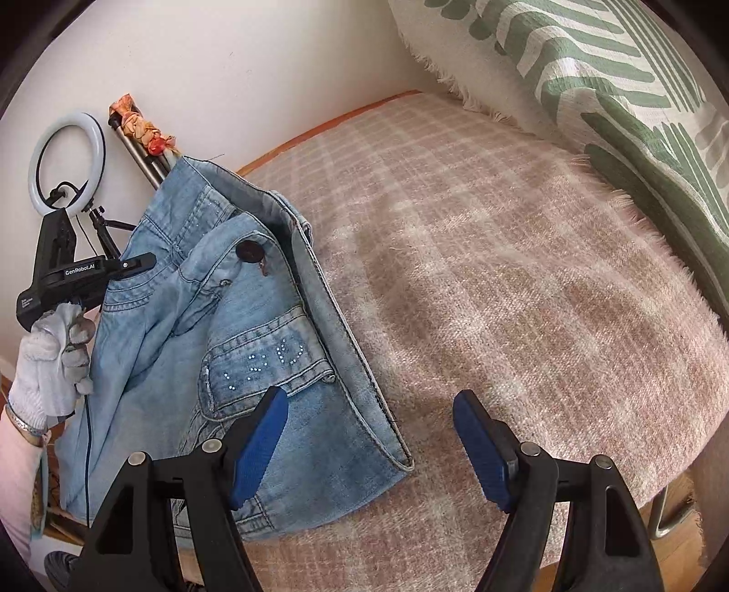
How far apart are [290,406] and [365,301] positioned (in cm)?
7.3

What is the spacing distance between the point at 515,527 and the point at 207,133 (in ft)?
2.10

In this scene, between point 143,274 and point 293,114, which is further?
point 293,114

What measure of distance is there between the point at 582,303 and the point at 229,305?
0.21 m

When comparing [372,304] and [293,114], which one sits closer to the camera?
[372,304]

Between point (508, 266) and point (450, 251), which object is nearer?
point (508, 266)

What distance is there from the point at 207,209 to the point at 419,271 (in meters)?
0.21

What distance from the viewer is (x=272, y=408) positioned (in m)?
0.09

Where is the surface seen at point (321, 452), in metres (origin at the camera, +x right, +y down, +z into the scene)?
(-0.022, 0.065, 0.120)

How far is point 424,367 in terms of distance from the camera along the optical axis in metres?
0.13

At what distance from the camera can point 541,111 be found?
19.8 cm

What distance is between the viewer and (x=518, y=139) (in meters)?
0.21

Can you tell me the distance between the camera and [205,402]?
5.67 inches

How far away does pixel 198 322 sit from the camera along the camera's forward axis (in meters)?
0.21

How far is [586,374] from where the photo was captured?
3.84 inches

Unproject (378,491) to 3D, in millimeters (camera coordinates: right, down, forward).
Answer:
(5, 78, 107)

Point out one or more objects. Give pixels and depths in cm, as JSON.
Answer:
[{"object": "pants", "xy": [255, 346], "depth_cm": 15.2}, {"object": "fuzzy woven checked blanket", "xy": [524, 296], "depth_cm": 12.8}]

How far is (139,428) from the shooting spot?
0.511 ft
